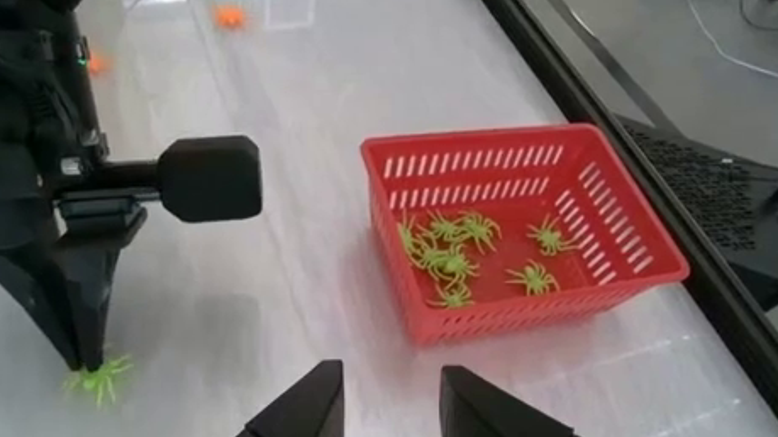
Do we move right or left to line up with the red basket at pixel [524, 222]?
right
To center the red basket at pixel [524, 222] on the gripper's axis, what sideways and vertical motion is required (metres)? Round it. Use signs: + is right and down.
0.10, 0.03
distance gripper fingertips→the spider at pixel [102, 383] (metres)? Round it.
0.20
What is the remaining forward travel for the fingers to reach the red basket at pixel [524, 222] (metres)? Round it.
0.25
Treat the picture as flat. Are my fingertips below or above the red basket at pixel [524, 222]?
below
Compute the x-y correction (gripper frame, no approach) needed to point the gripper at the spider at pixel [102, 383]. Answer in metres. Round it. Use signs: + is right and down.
-0.13, 0.08
